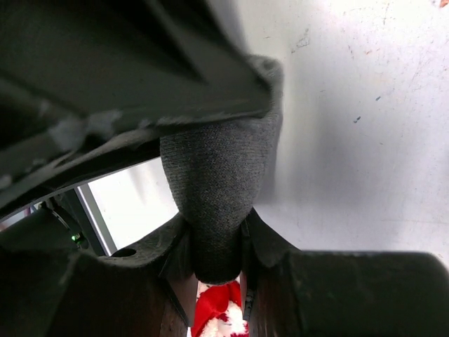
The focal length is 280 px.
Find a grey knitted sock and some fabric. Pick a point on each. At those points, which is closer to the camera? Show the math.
Grey knitted sock: at (215, 163), depth: about 9.8 cm
Fabric: at (219, 319), depth: about 21.6 cm
Compare the depths: 9.8 < 21.6
Closer: grey knitted sock
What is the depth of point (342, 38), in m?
0.090
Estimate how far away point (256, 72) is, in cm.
9.6
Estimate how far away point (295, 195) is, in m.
0.133
